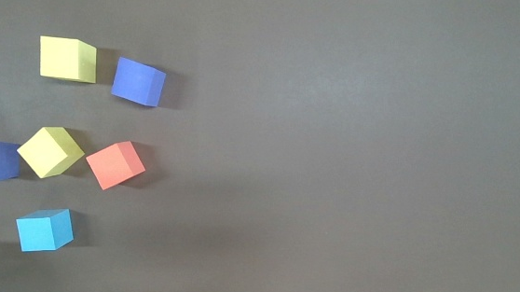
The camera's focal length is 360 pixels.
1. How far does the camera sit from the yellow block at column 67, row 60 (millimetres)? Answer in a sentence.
The yellow block at column 67, row 60 lies at roughly 565 mm from the camera.
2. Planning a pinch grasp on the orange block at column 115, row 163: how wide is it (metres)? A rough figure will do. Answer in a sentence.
For the orange block at column 115, row 163, the width is 0.08 m.
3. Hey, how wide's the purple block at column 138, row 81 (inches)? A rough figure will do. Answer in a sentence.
The purple block at column 138, row 81 is approximately 3 in in width.
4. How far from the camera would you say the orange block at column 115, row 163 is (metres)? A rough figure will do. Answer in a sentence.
The range from the camera to the orange block at column 115, row 163 is 0.59 m.
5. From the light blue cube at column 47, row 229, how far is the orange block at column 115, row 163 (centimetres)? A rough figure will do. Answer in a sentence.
The distance of the light blue cube at column 47, row 229 from the orange block at column 115, row 163 is about 16 cm.
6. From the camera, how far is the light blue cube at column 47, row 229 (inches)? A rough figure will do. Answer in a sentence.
The light blue cube at column 47, row 229 is at a depth of 24 in.
